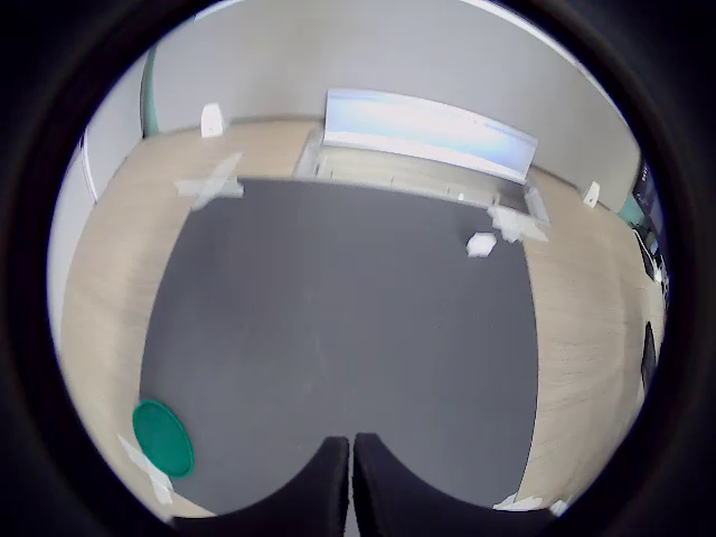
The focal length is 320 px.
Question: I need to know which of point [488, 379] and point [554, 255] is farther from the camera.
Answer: point [554, 255]

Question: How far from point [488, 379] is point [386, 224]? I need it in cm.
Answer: 18.4 cm

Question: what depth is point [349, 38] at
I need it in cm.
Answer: 26.1 cm

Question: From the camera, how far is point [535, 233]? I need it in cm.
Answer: 34.0 cm

